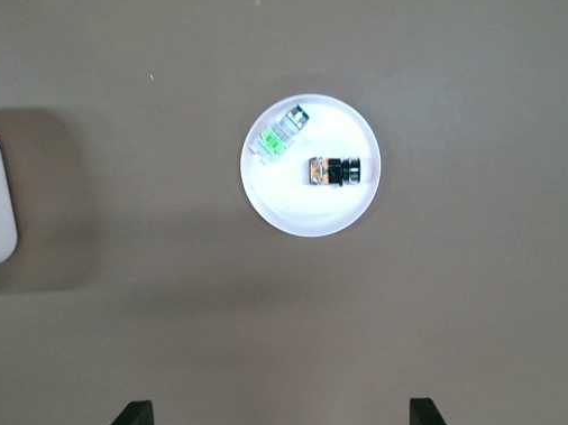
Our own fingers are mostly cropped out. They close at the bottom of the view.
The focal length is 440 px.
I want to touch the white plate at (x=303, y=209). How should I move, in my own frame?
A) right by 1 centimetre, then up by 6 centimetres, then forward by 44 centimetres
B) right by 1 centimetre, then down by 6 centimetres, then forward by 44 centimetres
A
